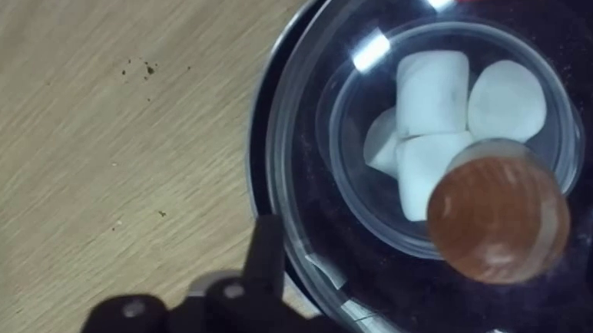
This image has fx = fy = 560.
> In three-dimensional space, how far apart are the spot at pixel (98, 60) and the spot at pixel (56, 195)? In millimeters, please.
about 84 mm
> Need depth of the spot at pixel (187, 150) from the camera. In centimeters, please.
about 30.9 cm
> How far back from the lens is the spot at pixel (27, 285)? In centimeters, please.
about 35.3 cm
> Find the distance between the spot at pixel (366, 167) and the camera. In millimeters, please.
about 215 mm
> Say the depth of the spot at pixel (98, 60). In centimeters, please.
about 30.9 cm
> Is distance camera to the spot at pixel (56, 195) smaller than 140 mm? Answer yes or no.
no
